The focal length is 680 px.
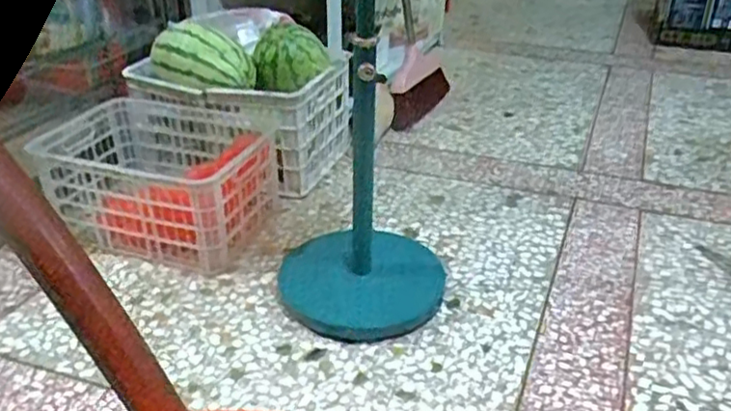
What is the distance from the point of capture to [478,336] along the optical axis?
1224 millimetres

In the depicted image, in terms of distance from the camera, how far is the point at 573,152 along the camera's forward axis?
6.387ft

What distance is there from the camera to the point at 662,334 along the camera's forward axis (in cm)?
123.7

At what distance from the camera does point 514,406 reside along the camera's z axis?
1.096 meters

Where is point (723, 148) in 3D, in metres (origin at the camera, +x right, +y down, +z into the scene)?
(1.059, -0.170, 2.004)

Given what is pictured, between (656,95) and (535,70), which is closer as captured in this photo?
(656,95)

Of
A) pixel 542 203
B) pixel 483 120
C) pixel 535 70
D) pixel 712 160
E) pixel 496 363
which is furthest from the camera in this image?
pixel 535 70

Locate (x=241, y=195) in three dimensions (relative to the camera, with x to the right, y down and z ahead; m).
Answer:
(-0.265, -0.022, 1.449)

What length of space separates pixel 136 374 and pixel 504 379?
773 millimetres

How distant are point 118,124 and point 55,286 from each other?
130.9 centimetres

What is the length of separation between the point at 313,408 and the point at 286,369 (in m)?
0.104

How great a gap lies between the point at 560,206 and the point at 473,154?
0.362m

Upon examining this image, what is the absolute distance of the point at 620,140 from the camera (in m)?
2.044

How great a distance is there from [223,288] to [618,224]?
0.915 meters

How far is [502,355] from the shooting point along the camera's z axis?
3.889 ft

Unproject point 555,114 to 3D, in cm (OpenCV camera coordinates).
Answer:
(62.7, -30.0, 223.3)

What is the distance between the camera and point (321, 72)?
170.8 centimetres

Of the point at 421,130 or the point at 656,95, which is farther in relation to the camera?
the point at 656,95

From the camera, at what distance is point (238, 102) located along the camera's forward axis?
5.240 ft

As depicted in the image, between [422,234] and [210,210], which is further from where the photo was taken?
[422,234]

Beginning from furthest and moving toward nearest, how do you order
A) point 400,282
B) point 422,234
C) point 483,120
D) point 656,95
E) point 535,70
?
point 535,70 > point 656,95 > point 483,120 > point 422,234 > point 400,282

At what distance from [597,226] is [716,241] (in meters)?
0.261

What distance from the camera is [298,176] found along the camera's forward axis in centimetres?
168.8
